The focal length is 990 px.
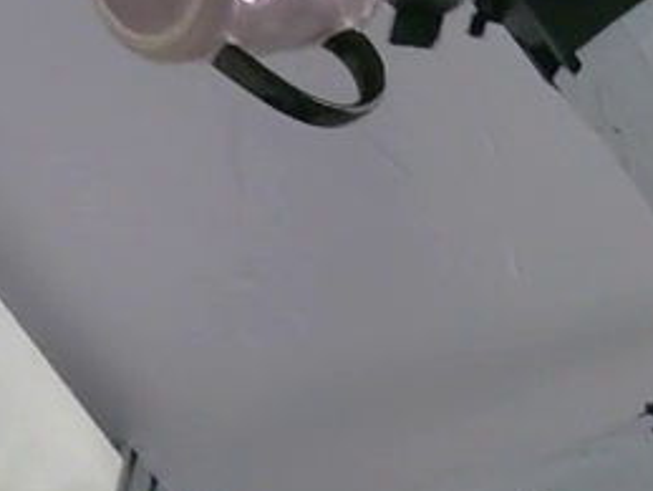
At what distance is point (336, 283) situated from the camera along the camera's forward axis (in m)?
0.783

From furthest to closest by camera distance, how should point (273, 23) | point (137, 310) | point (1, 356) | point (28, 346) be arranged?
point (137, 310)
point (28, 346)
point (1, 356)
point (273, 23)

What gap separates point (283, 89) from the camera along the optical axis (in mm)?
359

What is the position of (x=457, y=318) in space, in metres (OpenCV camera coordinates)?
(0.103, 0.060, 0.796)

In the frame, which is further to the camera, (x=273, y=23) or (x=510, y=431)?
(x=510, y=431)

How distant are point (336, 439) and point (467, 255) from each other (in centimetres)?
18.5

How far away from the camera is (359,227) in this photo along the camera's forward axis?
773 mm

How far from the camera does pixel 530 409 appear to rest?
82.1cm

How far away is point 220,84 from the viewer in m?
0.743

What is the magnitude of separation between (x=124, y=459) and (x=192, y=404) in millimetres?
73

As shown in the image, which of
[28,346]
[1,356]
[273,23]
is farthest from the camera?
[28,346]

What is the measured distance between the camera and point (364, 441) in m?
0.821

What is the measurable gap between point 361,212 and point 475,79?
12.5cm

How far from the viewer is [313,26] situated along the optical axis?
1.177 feet

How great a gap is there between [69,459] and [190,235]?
0.200 meters

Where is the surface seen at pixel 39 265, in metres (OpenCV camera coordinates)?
(-0.224, 0.016, 0.761)

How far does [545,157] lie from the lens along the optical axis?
769mm

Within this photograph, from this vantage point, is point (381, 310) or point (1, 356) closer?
point (1, 356)

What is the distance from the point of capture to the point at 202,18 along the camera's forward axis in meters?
0.332

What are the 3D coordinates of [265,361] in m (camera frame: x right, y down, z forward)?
(-0.049, 0.094, 0.796)

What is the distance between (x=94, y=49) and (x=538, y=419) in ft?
1.497

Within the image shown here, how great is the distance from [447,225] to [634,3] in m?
0.313

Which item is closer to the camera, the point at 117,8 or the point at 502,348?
the point at 117,8
